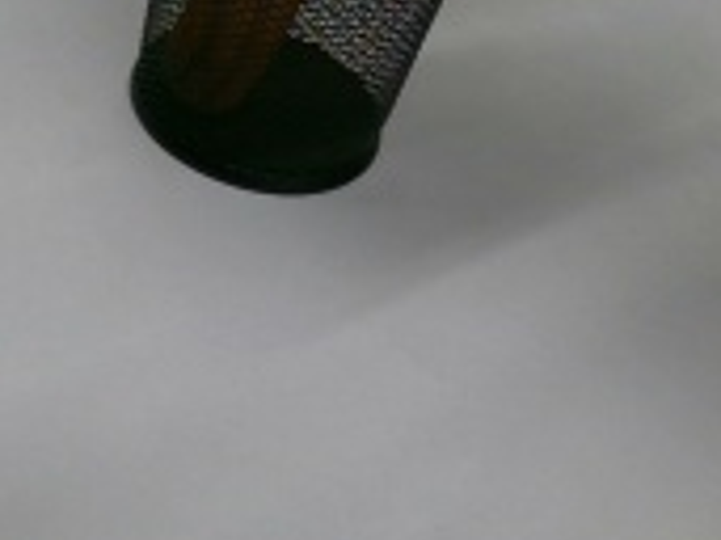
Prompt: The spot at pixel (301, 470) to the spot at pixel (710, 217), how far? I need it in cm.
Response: Around 20.5 centimetres.

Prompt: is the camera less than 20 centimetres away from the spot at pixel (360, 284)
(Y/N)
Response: N

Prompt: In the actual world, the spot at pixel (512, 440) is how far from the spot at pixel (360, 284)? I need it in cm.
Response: I'd say 6.0 centimetres.

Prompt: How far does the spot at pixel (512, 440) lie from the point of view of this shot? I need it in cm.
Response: I'd say 23.9 centimetres.

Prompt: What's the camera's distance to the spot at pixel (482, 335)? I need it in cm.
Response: That's 26.3 centimetres.

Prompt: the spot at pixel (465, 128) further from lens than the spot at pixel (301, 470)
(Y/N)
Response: Y

